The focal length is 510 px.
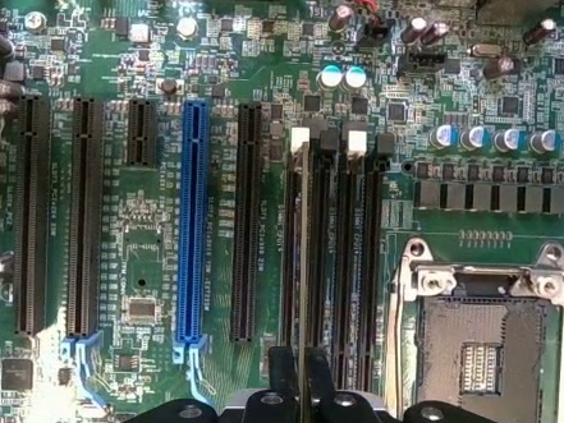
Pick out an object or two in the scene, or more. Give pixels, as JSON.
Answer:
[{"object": "ram", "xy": [302, 267]}]

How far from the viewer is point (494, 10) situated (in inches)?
7.56

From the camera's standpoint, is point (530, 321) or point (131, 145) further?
point (530, 321)

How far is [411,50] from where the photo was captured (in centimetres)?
19.3

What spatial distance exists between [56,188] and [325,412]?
0.137 m

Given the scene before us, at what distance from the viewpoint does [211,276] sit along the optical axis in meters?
0.196

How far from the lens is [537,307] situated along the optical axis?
8.03 inches

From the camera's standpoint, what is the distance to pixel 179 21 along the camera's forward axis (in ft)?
0.632

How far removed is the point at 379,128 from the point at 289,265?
0.064 m

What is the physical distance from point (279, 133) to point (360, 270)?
0.062 metres

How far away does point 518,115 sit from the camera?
20.4 centimetres

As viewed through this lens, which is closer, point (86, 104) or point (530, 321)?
point (86, 104)

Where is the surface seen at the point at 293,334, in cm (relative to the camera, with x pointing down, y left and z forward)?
(4.8, -0.4, 19.6)

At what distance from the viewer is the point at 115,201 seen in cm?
19.2

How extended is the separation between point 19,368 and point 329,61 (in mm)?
169

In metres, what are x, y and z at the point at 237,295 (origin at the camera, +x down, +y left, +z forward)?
(0.032, 0.017, 0.189)

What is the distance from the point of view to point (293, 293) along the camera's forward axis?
7.72 inches
